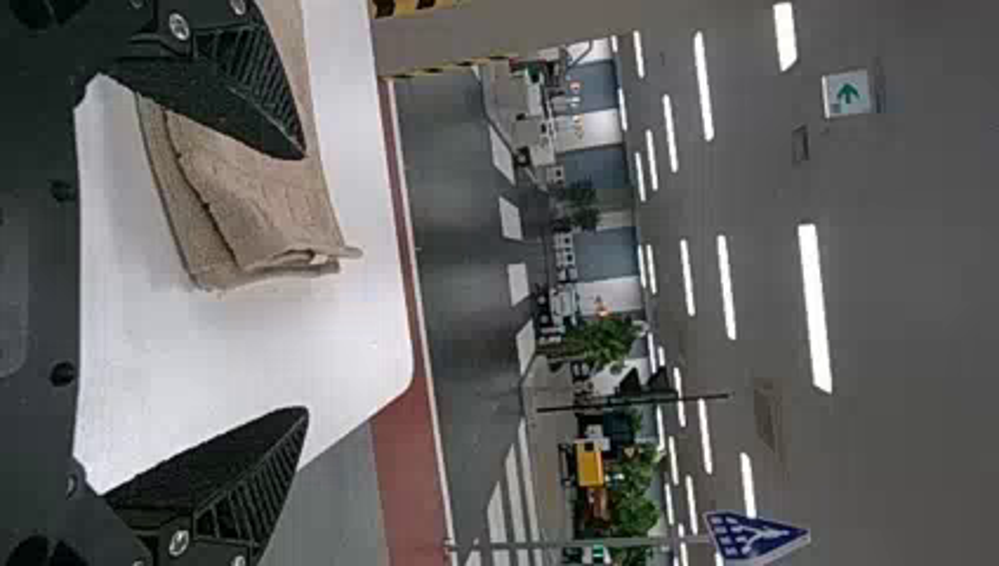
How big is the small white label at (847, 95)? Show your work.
True span ≈ 21.6 cm
Opposite edges: (844, 74), (850, 114)
Apparent span = sqrt((850 - 844)^2 + (114 - 74)^2) = 40 px
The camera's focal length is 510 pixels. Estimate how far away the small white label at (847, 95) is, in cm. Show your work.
Distance = focal length * true span / apparent span = 510 * 21.6 / 40 = 275.4 cm
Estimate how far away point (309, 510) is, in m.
1.855
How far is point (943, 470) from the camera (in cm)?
259.6
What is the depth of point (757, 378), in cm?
552.2
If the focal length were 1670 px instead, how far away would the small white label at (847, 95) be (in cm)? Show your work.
Distance = focal length * true span / apparent span = 1670 * 21.6 / 40 = 901.8 cm
